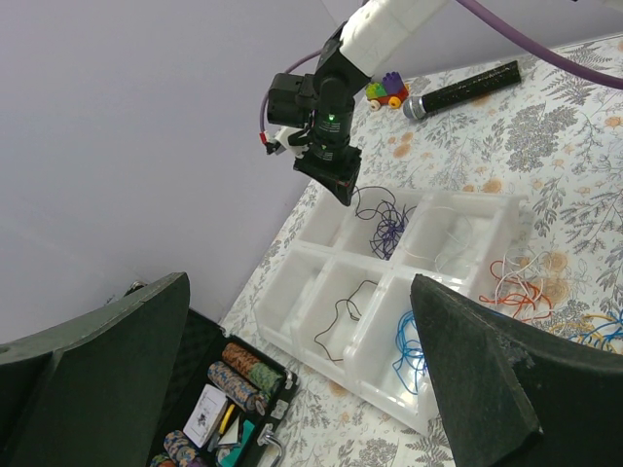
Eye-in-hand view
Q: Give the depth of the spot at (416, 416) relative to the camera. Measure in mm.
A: The estimated depth of the spot at (416, 416) from the camera is 462 millimetres.
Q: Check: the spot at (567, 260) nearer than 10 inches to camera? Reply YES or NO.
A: NO.
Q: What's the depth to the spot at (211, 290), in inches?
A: The estimated depth of the spot at (211, 290) from the camera is 33.9 inches.
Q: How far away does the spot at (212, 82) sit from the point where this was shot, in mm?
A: The z-distance from the camera to the spot at (212, 82) is 804 millimetres.
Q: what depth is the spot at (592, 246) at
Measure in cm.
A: The depth of the spot at (592, 246) is 48.6 centimetres.
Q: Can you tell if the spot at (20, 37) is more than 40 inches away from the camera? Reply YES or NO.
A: NO.
